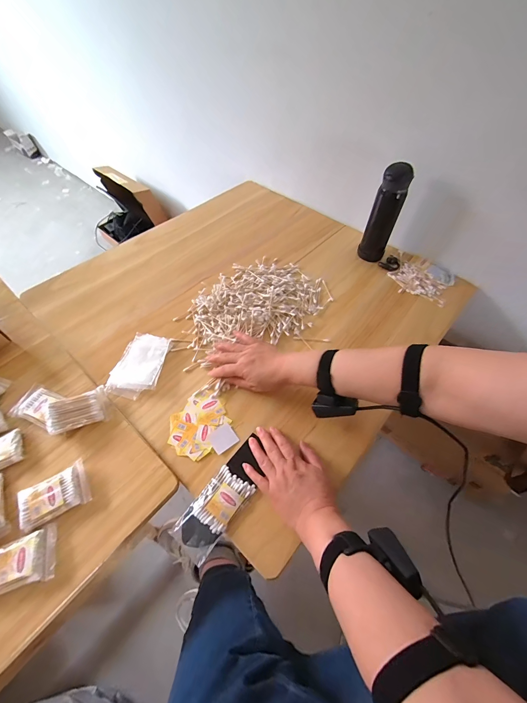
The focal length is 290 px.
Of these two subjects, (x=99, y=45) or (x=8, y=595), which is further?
(x=99, y=45)

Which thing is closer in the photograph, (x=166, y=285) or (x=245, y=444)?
(x=245, y=444)

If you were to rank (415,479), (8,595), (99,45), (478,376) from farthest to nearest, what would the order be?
1. (99,45)
2. (415,479)
3. (8,595)
4. (478,376)

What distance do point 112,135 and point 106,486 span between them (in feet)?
6.287

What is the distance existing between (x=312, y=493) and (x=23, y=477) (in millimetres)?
440

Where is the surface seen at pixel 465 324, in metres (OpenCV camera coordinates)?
(0.566, -0.077, 0.815)

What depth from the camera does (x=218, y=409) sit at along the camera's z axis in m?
0.523

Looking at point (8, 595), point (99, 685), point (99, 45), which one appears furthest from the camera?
point (99, 45)

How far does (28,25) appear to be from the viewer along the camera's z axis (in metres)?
1.217

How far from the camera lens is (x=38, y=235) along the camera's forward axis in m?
1.797

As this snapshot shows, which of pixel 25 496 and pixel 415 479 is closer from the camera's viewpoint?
pixel 25 496

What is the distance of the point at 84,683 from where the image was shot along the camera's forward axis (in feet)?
2.201

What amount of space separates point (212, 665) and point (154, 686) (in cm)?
63.5

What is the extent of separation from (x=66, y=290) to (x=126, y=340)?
22.3cm

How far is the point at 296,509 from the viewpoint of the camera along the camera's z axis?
1.366 feet

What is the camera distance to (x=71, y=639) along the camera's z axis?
71.0cm

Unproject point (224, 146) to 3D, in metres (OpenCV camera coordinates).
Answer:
(-0.162, -0.842, 1.192)

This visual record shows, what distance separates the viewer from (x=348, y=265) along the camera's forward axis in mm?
784

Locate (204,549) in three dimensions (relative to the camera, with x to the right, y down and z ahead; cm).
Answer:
(-8.2, 27.6, 40.6)

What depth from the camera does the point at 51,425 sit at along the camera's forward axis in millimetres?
460

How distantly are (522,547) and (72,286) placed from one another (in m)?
1.387

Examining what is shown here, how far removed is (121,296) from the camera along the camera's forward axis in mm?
708

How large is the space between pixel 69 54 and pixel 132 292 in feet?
4.495
